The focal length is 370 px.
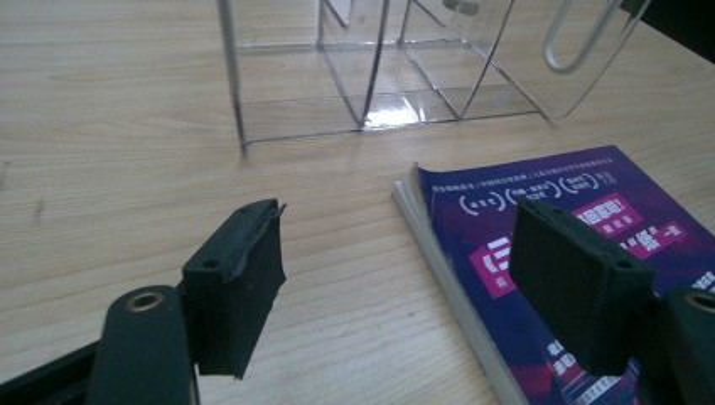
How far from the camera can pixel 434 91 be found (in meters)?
0.30

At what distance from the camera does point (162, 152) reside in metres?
0.21

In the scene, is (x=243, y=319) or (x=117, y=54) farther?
(x=117, y=54)

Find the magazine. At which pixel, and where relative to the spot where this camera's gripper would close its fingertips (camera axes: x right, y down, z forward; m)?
(469,213), offset (0.052, 0.000, 0.090)

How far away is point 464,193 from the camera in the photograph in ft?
0.70

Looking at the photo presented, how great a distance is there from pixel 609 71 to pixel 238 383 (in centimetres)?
42.8

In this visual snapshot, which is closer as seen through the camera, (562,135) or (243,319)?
(243,319)

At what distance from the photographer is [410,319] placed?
0.17 meters

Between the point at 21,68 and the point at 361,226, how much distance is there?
10.08 inches

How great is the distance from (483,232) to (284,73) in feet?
0.63

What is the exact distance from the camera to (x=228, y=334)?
0.07 m

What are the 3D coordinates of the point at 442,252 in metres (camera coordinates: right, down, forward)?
(0.042, 0.025, 0.178)

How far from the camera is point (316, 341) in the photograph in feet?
0.53

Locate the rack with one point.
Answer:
(380,68)

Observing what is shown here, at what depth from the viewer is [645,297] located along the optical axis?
0.07 meters

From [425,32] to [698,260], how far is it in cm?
28.5

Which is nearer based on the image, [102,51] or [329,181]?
[329,181]

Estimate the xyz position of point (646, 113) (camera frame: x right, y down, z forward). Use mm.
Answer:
(259, -78, 322)

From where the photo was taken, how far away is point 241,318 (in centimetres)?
7.3
